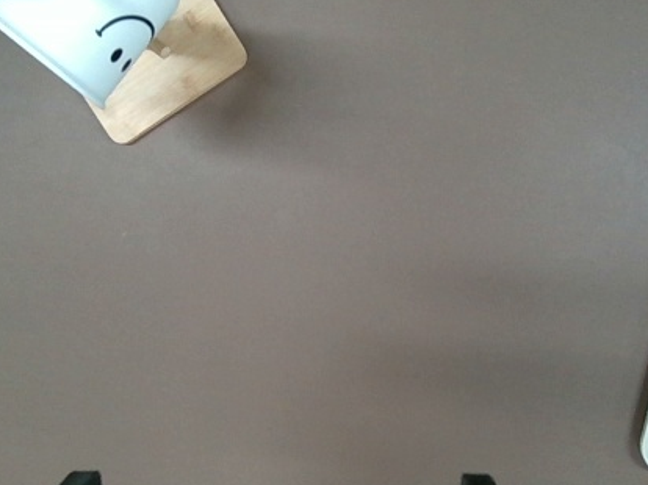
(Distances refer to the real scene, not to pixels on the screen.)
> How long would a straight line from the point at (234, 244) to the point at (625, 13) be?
Roughly 45 centimetres
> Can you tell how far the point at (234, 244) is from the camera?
Roughly 63 centimetres
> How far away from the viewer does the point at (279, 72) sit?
Roughly 61 centimetres
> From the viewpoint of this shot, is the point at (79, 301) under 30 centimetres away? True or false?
False
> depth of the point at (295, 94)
Roughly 61 centimetres
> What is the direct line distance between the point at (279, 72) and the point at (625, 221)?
Roughly 38 centimetres
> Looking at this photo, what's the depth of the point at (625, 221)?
Roughly 62 centimetres
